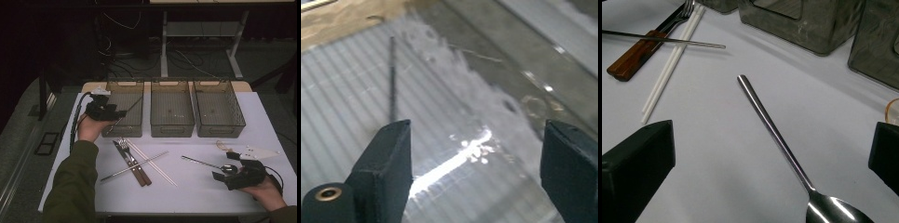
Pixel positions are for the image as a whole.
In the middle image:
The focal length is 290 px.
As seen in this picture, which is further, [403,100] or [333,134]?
[403,100]

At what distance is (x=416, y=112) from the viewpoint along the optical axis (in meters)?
0.23

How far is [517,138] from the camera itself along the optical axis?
0.21m

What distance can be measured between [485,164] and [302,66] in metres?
0.18

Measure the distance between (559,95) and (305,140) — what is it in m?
0.19

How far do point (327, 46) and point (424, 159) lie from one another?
0.477 feet

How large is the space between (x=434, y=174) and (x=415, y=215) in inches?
1.26

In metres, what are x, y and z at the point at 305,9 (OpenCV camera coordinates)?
(-0.125, -0.088, 0.251)

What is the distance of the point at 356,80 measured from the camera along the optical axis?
0.25 m

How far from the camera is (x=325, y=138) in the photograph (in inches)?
8.39

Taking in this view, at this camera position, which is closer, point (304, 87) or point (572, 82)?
point (572, 82)

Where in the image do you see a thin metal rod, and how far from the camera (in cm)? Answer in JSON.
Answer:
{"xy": [393, 78], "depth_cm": 25.3}

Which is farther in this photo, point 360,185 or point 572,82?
point 572,82

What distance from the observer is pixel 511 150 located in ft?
0.72

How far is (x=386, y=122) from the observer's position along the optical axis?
8.88 inches

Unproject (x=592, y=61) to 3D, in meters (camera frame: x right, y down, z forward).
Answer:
(0.149, -0.052, 0.296)

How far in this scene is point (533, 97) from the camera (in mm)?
174

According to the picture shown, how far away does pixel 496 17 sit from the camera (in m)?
0.21
